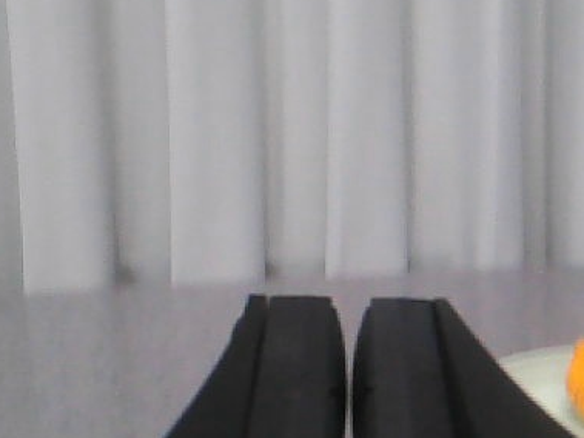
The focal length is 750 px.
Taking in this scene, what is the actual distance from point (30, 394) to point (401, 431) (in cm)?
45.4

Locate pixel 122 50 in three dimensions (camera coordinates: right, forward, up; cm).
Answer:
(-15.9, 72.0, 15.9)

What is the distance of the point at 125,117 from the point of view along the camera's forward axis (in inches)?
28.95

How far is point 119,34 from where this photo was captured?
0.717 meters

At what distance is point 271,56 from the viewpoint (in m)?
0.715

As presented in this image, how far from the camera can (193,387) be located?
19.15 inches

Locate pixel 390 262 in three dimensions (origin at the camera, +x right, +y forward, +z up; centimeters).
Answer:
(9.7, 73.9, -4.3)

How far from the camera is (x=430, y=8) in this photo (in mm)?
702

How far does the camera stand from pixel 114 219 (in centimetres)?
75.8

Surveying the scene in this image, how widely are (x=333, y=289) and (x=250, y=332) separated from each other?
1.969ft

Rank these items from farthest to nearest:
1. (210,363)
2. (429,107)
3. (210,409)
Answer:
(429,107), (210,363), (210,409)

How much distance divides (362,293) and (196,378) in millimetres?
223

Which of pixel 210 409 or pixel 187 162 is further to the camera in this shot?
pixel 187 162

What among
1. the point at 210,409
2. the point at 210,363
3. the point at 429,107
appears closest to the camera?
the point at 210,409

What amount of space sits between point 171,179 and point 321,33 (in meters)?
0.198

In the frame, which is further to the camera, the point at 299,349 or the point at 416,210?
the point at 416,210

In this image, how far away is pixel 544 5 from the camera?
703mm

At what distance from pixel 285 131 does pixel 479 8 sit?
219 millimetres

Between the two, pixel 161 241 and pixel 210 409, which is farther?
pixel 161 241

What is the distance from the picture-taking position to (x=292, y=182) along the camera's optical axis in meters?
0.736

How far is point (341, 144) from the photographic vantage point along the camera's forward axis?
0.715 metres

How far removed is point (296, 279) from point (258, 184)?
10.1 cm

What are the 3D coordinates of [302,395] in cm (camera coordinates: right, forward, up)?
(0.1, 9.1, -2.1)
